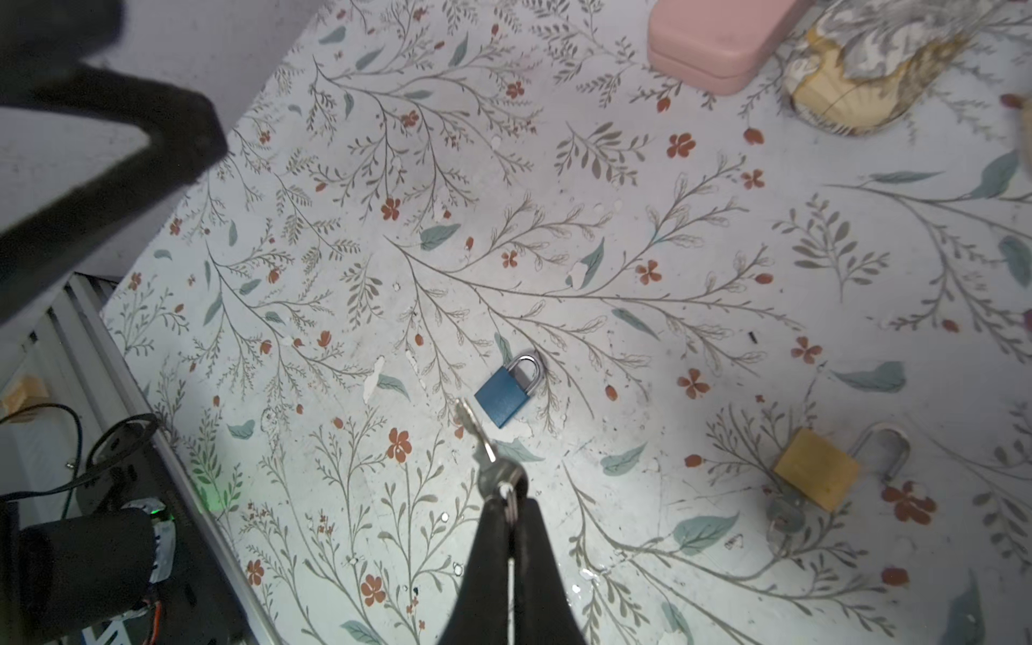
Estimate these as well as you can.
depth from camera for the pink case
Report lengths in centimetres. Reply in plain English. The pink case sits about 20.1 cm away.
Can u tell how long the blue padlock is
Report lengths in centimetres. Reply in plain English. I'd put the blue padlock at 4.2 cm.
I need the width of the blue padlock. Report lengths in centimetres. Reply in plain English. 2.3 cm or so.
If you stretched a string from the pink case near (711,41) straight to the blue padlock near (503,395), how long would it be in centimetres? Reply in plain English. Just about 22.0 cm.
